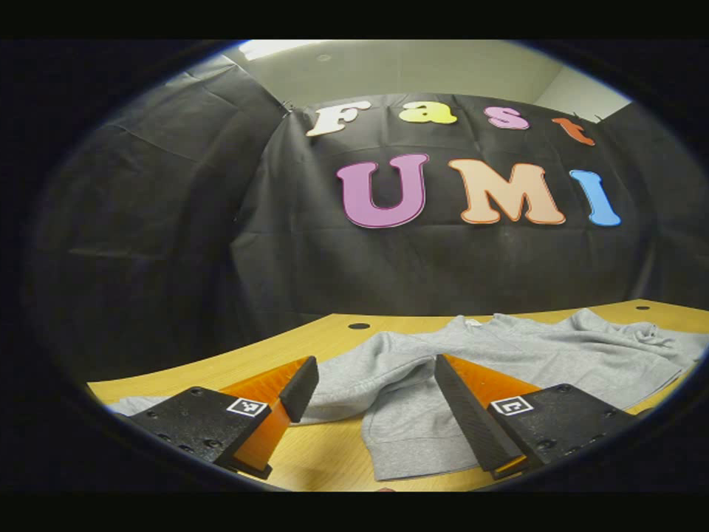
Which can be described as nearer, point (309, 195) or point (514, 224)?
point (514, 224)

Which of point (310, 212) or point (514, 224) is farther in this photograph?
point (310, 212)

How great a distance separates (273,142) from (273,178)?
0.813ft

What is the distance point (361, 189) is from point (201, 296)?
733mm

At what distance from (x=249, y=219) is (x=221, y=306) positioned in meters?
0.415

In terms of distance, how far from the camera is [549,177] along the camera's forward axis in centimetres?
60.5

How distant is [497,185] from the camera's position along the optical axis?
0.644 m

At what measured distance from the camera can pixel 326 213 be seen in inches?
32.65

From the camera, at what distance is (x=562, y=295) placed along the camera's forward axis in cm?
53.9

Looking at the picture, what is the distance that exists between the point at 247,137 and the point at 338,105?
48.2 centimetres

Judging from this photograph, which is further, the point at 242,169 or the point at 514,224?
the point at 242,169

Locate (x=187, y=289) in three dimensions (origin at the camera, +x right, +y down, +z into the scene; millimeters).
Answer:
(-589, 86, 670)

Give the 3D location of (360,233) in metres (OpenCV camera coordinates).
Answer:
(0.017, -0.123, 0.789)

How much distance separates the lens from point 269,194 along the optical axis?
898mm

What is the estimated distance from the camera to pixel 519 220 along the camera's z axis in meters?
0.608

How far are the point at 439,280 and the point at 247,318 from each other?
74.3 centimetres

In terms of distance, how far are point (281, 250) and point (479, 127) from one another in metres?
1.002

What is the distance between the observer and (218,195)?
2.572 feet

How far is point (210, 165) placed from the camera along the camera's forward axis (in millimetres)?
712

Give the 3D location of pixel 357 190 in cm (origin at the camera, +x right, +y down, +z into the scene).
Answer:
(0.4, -30.9, 80.9)

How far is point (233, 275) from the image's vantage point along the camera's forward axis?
2.897 feet
